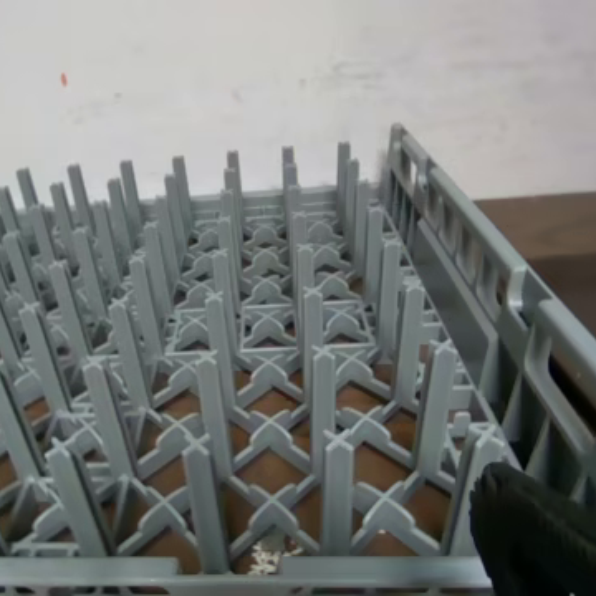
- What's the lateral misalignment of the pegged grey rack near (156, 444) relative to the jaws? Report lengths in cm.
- I'd say 3.7 centimeters left.
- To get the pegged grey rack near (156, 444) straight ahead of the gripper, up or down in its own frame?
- The gripper should go down.
